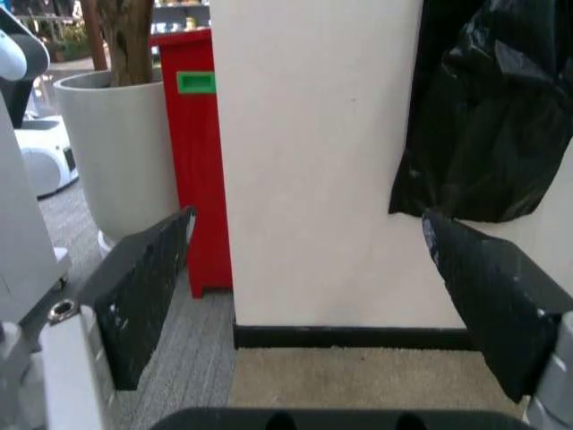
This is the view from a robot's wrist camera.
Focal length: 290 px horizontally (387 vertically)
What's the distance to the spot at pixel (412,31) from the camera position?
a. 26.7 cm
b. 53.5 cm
b
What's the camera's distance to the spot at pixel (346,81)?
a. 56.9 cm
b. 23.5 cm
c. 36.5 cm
a
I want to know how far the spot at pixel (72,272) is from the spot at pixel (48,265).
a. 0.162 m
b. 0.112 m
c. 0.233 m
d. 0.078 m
a
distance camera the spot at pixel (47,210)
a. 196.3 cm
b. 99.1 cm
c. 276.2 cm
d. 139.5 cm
d
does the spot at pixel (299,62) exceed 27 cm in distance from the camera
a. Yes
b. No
a
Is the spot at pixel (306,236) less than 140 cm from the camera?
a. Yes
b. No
a
